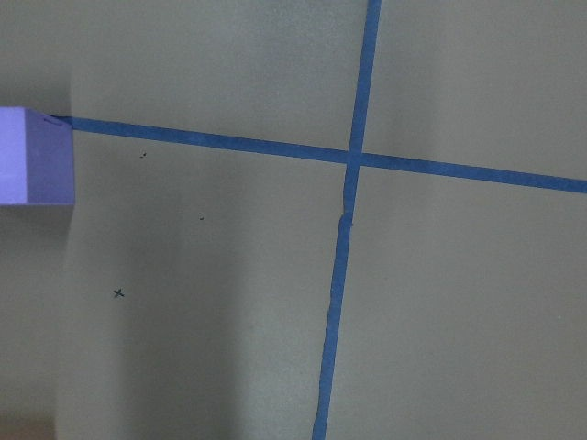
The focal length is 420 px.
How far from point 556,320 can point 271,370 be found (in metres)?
0.229

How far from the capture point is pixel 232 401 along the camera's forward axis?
33.0 cm

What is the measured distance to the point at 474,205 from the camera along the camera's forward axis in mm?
331

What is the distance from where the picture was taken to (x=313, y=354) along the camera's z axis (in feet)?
1.085

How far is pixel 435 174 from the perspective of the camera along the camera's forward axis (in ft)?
1.080

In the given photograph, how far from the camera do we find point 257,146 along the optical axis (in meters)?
0.324

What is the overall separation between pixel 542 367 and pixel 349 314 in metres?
0.160

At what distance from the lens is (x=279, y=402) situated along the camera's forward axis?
1.086 feet

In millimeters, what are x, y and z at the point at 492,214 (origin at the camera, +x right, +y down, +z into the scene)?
(155, -3, 331)

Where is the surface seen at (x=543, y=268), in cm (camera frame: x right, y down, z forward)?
(19.6, 3.9, 33.4)

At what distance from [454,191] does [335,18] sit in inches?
6.34

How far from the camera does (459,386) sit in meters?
0.335

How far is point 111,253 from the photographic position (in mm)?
324

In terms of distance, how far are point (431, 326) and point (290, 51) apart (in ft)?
0.786

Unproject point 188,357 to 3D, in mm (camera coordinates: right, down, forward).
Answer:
(-82, 107, 328)

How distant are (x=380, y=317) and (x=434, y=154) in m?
0.134

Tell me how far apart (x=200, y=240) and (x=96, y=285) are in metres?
0.086

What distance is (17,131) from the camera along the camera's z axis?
0.854 feet
